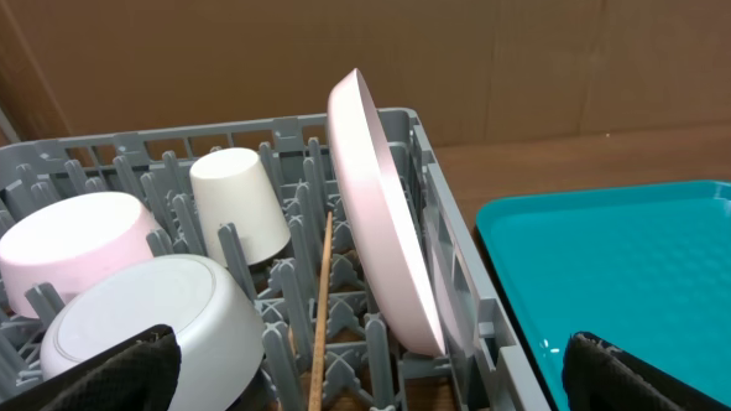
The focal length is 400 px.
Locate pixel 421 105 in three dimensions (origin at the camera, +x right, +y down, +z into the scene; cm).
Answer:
(8.1, -14.4, 57.9)

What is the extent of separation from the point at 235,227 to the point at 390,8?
0.349m

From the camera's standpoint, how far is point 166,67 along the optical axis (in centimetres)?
54.1

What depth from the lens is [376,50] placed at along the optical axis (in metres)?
0.534

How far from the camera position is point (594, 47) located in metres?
0.539

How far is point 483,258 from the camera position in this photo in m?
0.379

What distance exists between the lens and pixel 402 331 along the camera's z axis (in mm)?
192

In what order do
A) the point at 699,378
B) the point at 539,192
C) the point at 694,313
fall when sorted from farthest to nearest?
the point at 539,192 → the point at 694,313 → the point at 699,378

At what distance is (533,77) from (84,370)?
0.605 m

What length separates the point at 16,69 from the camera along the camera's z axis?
0.542m

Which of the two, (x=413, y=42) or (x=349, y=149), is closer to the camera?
(x=349, y=149)

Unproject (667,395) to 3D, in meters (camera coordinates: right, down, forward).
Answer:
(0.049, 0.031, 0.064)

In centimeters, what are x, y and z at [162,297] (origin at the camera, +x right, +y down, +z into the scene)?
(-11.3, 5.1, 22.4)

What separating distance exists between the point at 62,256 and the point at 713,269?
509mm

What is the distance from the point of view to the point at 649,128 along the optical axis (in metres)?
0.596

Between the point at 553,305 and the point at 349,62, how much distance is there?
1.287ft

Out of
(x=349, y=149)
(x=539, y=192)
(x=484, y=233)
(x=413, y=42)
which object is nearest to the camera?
(x=349, y=149)

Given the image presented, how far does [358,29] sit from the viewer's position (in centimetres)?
51.8

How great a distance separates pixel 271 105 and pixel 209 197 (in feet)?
0.939

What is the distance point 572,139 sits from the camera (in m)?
0.588

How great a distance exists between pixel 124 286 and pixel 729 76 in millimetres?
779

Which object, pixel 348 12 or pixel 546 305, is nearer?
pixel 546 305

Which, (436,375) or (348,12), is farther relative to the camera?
(348,12)
